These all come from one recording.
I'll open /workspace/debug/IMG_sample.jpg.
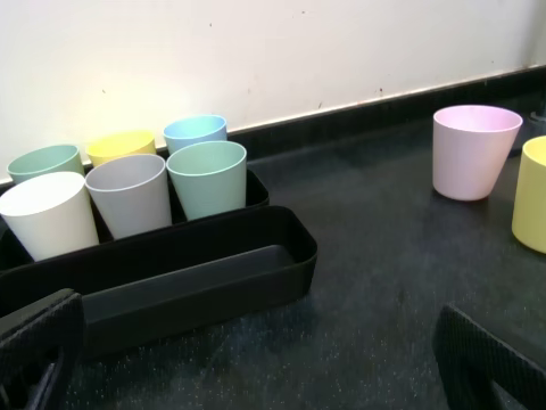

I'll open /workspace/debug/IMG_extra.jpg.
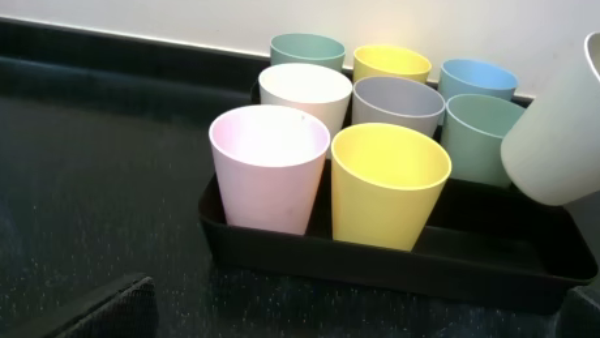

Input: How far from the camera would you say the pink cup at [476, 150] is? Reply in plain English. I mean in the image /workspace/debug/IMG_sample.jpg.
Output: About 37.0 centimeters.
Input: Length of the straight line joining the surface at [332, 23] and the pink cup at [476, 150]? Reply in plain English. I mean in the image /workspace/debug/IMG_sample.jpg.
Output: Roughly 24.7 centimeters in a straight line.
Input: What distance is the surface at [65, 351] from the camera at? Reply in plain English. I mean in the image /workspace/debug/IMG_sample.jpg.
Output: Approximately 8.6 centimeters.
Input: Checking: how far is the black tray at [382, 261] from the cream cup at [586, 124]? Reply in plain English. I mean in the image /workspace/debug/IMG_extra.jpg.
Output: I get 13.6 centimeters.
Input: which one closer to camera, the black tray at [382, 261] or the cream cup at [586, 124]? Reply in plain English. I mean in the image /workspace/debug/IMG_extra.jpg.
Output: The cream cup is closer to the camera.
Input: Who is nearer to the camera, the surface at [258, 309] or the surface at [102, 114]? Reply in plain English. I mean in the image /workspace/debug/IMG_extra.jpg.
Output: It looks like the surface at [258, 309] is nearer.
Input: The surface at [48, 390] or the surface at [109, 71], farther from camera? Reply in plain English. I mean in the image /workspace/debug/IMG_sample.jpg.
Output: It's the surface at [109, 71].
